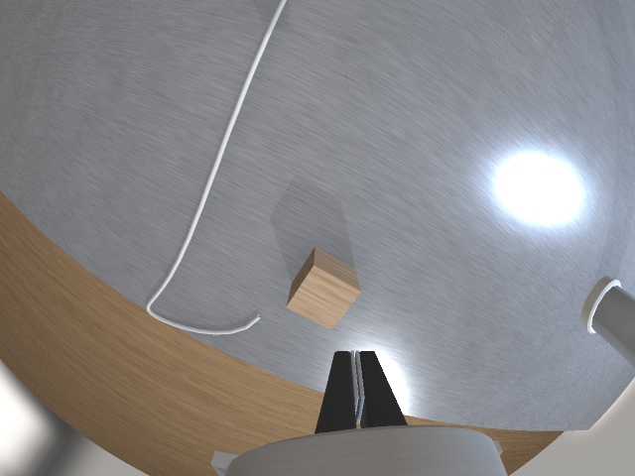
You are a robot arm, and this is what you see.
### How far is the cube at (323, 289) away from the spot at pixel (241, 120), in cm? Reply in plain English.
Around 14.6 cm, point to point.

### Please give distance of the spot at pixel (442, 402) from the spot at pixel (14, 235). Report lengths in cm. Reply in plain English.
roughly 279.7 cm

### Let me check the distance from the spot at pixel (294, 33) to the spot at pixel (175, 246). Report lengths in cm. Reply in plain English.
Approximately 21.3 cm.

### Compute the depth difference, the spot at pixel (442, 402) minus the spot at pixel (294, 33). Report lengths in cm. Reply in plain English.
The gap is 11.7 cm.

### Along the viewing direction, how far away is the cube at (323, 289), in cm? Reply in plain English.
Maybe 19.7 cm.

